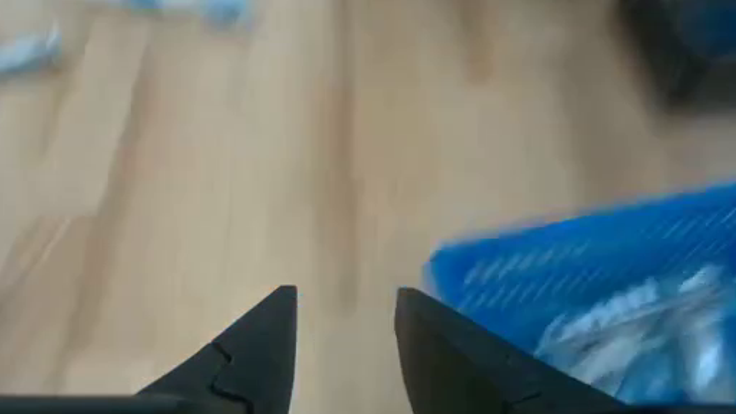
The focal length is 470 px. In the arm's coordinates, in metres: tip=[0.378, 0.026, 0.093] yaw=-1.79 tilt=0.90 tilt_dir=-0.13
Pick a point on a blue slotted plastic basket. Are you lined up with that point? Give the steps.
Blue slotted plastic basket: pixel (513, 278)
Spot straight below the gripper: (363, 391)
Offset right in the picture ≈ 0.059 m
Offset up in the picture ≈ 0.031 m
Picture right, in the arm's axes = (cos(yaw), sin(yaw)) = (cos(-1.79), sin(-1.79)) = (-0.217, -0.976)
Picture up, in the arm's axes = (-sin(yaw), cos(yaw)) = (0.976, -0.217)
Move = offset right × picture right + offset up × picture up = 0.059 × (-0.217, -0.976) + 0.031 × (0.976, -0.217) = (0.017, -0.064) m
New position = tip + move = (0.378, 0.026) + (0.017, -0.064) = (0.395, -0.038) m
Length of the move = √(0.017² + (-0.064)²) = 0.066 m
Lined up (within 0.02 m)? 0.066 ≥ 0.02, so no
